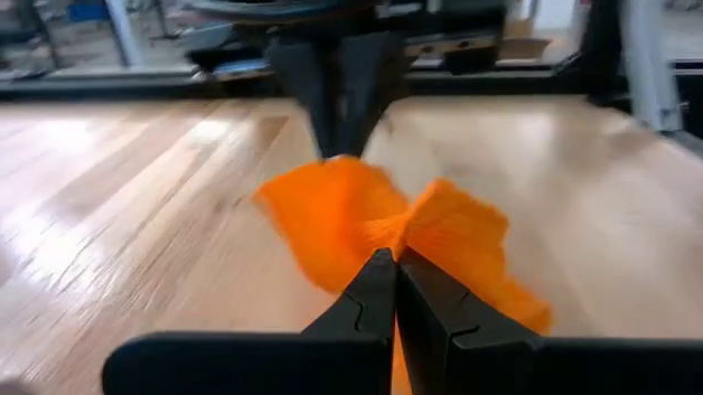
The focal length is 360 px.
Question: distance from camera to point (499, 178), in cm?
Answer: 24.2

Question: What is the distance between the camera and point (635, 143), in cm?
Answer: 28.1

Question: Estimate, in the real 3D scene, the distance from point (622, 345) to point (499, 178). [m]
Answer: 0.223

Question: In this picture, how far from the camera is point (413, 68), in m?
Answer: 0.411

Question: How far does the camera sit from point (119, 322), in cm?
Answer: 15.0

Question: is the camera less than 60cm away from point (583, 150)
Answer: yes

